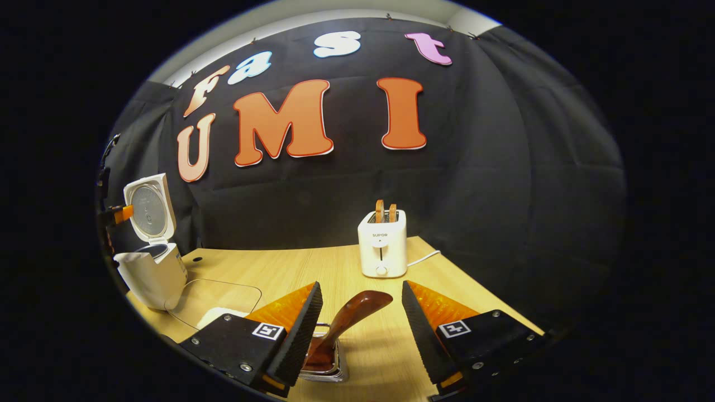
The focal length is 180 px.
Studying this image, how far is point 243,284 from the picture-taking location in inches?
17.38

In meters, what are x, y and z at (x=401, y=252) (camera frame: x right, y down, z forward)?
(0.118, 0.145, 0.465)

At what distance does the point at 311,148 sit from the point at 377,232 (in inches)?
15.29

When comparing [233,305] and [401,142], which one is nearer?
[233,305]

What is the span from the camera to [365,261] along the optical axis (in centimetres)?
48.8

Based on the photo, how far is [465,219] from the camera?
25.47 inches

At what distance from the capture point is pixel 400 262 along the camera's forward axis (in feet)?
1.537

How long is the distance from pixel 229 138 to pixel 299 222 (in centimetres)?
48.8

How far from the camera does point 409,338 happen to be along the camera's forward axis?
246mm

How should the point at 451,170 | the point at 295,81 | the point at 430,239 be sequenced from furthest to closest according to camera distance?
the point at 430,239 > the point at 451,170 > the point at 295,81

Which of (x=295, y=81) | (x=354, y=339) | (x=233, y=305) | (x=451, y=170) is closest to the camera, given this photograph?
(x=354, y=339)

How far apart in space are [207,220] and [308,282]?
620mm

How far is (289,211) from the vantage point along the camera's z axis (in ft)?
2.123

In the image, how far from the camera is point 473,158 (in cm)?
58.5

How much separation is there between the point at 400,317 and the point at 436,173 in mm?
584

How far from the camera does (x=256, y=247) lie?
0.686 meters

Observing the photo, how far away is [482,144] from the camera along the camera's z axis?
1.775ft

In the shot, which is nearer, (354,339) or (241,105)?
(354,339)

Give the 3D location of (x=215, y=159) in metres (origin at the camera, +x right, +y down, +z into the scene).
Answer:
(-0.594, -0.215, 0.543)

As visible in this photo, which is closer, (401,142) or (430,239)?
(401,142)

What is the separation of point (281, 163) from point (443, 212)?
707 millimetres

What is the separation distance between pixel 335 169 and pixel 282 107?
1.104 feet

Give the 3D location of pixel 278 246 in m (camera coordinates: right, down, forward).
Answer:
(-0.342, 0.199, 0.694)
